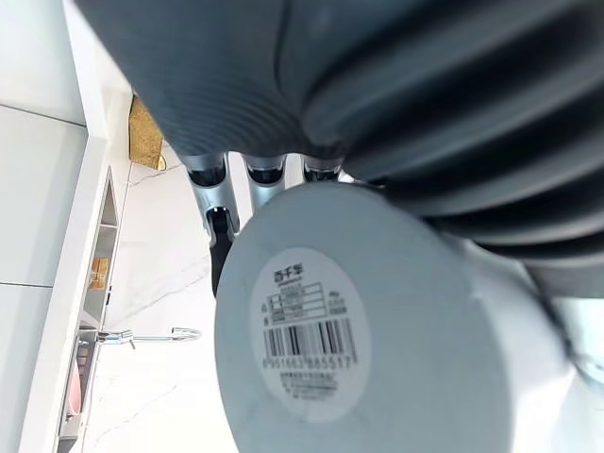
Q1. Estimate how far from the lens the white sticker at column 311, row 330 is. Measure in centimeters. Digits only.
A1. 8.3

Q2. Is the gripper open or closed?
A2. Can't tell from this view.

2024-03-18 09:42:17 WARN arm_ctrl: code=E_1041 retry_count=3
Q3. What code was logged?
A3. The logged code is E_1041.

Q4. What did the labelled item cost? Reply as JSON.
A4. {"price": null, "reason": "The photo can't show what it cost."}

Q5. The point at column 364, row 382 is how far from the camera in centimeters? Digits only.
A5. 7.5

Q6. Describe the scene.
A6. A pale, rounded object with an oval barcode label fills much of the close-up view, next to dark ridged parts and metallic rods. Behind it are a white marble-patterned surface, a metal faucet and white panels. The picture appears to be turned on its side.

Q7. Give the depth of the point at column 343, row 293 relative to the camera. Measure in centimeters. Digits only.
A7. 7.8

